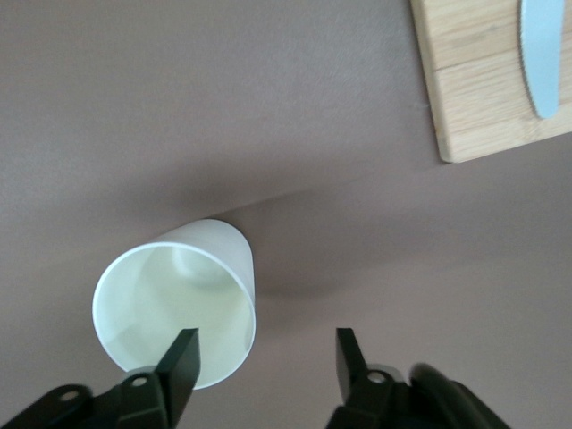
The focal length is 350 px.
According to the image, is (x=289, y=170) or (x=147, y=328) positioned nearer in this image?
(x=147, y=328)

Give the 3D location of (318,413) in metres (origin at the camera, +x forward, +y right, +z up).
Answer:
(0.266, 0.024, -0.153)

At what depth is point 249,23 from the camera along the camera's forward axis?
20.2 cm

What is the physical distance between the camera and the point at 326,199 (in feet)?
0.744

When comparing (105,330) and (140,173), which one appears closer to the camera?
(105,330)

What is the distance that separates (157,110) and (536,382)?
33.4 centimetres

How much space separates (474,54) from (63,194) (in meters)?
0.266

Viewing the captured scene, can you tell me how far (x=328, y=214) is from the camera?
229mm

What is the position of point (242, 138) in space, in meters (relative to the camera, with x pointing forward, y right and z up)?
(0.217, -0.028, 0.048)

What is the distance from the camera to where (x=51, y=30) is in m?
0.202

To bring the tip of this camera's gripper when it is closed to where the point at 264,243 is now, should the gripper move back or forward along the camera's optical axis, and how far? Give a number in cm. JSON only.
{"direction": "forward", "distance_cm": 7.0}

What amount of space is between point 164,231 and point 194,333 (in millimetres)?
99

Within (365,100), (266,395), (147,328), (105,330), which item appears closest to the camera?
(105,330)

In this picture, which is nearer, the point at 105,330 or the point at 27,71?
the point at 105,330

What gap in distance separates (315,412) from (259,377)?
53mm

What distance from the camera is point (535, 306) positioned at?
0.245 meters

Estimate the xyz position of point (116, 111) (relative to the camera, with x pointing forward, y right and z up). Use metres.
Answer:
(0.213, -0.106, 0.065)

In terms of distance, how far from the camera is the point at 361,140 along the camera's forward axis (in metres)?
0.218

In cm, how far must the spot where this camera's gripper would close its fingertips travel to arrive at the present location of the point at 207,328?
5.7

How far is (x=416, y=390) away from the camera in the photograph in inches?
4.48

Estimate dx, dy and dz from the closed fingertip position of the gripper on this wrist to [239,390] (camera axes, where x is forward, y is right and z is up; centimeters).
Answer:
(9.7, -2.6, -7.3)

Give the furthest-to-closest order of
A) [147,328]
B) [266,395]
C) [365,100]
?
[266,395] → [365,100] → [147,328]

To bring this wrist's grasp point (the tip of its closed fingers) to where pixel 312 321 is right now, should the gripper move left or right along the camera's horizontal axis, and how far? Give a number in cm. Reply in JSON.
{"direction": "right", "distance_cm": 2.8}

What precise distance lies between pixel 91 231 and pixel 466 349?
28.0 centimetres

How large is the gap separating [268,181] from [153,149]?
0.249 feet

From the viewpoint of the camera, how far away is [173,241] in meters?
0.158

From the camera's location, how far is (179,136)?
217 mm
